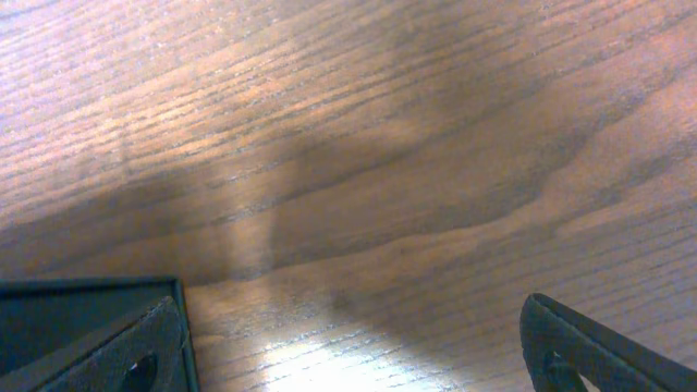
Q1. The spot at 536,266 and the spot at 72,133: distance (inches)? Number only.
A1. 8.7

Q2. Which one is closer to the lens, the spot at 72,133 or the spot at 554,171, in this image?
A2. spot at 554,171

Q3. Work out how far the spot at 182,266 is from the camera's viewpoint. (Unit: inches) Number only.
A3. 6.0

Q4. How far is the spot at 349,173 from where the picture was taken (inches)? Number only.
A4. 5.9

